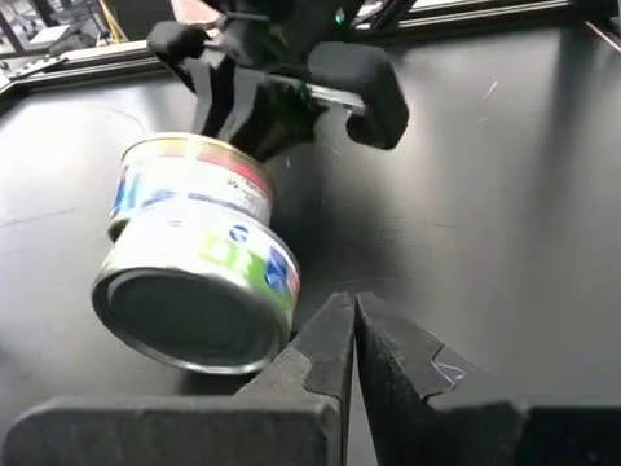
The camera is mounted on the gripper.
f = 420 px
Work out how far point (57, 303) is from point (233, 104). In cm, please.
16.5cm
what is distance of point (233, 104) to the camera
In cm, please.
26.1cm
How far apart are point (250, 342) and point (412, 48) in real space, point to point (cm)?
40.9cm
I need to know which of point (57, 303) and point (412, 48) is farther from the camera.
point (412, 48)
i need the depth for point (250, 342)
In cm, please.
17.0cm
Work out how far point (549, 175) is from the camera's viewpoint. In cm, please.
27.2cm
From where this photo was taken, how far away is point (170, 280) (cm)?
14.8cm
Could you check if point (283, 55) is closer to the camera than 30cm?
yes
